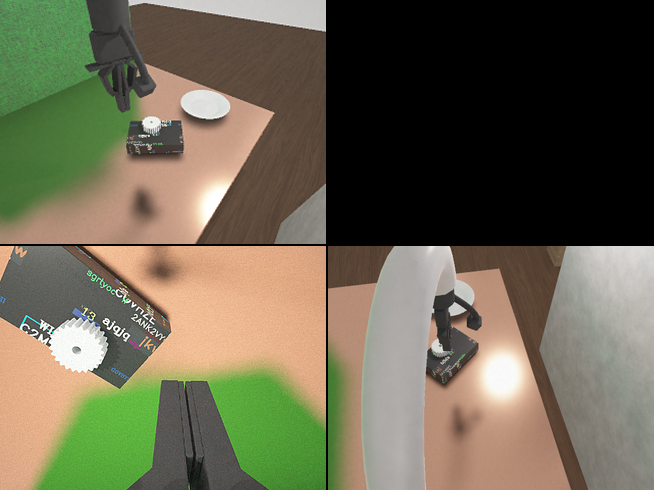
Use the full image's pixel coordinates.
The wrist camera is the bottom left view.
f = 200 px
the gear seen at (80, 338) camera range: 20.6 centimeters
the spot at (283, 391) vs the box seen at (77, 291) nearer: the box seen at (77, 291)
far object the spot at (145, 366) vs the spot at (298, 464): the spot at (298, 464)
